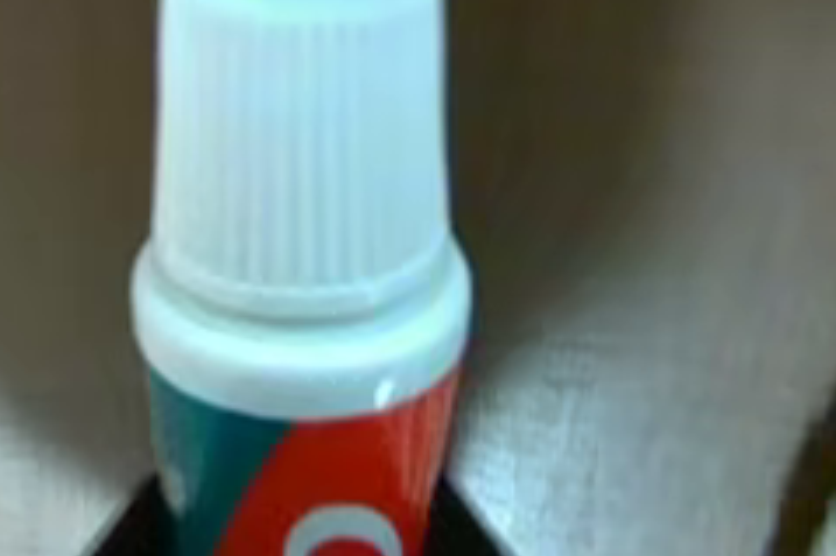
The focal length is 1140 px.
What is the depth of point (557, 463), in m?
0.09
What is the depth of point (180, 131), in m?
0.07
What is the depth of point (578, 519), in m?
0.10
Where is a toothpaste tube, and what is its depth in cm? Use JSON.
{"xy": [306, 281], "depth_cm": 6.7}
